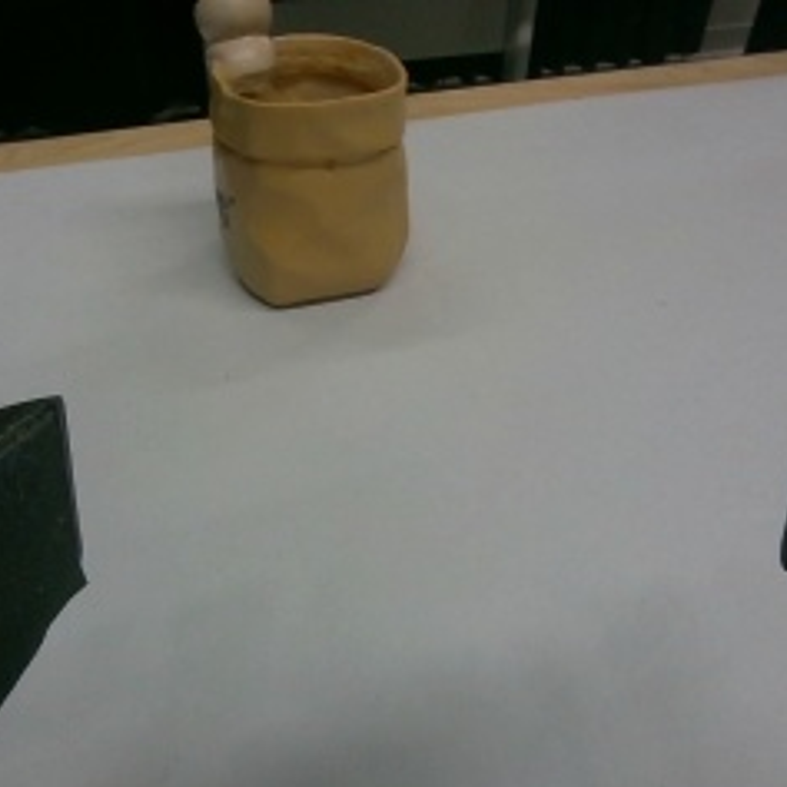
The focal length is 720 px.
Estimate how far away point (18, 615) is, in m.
0.076
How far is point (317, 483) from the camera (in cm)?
21.1
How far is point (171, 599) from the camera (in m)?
0.182
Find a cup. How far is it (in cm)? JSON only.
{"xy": [310, 117], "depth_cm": 22.7}
